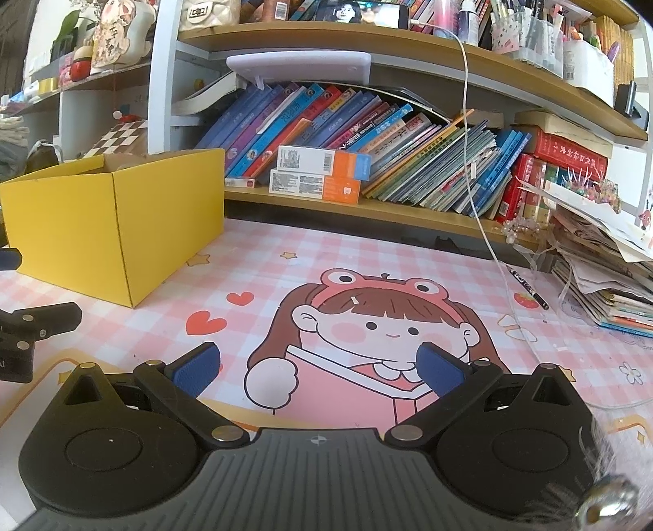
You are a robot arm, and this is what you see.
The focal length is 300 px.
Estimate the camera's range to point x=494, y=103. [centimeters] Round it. 50
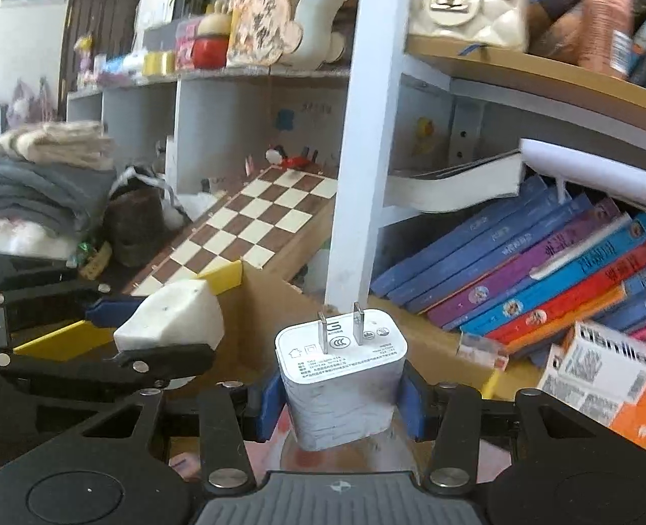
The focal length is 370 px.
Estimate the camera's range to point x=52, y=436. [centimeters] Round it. 9
